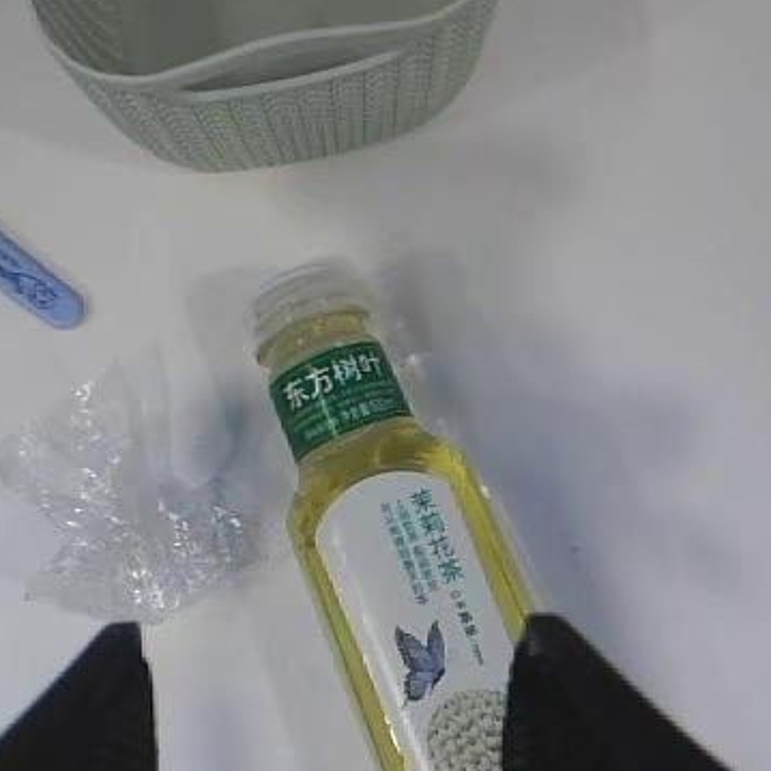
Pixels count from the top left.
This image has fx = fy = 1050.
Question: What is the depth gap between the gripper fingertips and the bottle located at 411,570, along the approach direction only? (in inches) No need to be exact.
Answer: 6

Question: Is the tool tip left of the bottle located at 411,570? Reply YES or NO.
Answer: YES

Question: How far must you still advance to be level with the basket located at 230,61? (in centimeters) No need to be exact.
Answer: 22

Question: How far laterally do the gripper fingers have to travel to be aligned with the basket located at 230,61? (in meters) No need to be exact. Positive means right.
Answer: -0.02

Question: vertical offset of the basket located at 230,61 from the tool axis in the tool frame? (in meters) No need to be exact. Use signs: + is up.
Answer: 0.04

